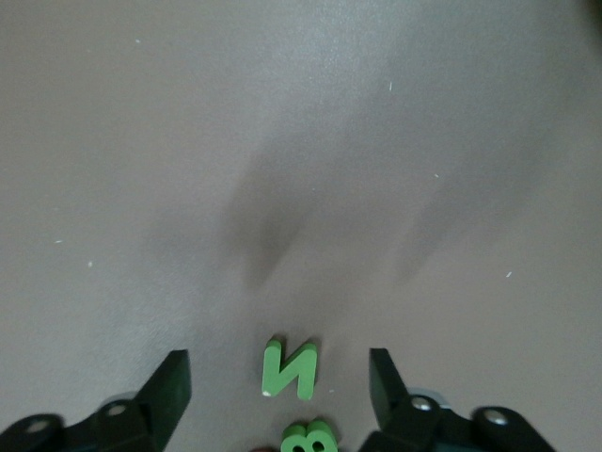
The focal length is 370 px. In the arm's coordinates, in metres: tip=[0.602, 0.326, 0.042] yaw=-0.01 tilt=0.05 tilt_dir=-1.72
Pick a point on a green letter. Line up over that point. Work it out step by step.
Green letter: pixel (302, 364)
Where the gripper would land: (284, 318)
Error right in the picture ≈ 0.010 m
Error up in the picture ≈ -0.027 m
Picture right, in the arm's axes = (cos(yaw), sin(yaw)) = (cos(-0.01), sin(-0.01)) = (1.000, -0.010)
Picture up, in the arm's axes = (-sin(yaw), cos(yaw)) = (0.010, 1.000)
Move = error right · picture right + error up · picture up = 0.010 · (1.000, -0.010) + (-0.027) · (0.010, 1.000) = (0.010, -0.027) m
Goal = tip + move = (0.602, 0.326) + (0.010, -0.027) = (0.612, 0.299) m
Distance to move = √(0.010² + (-0.027)²) = 0.029 m
Lined up to begin with (within 0.02 m)? 0.029 ≥ 0.02, so no
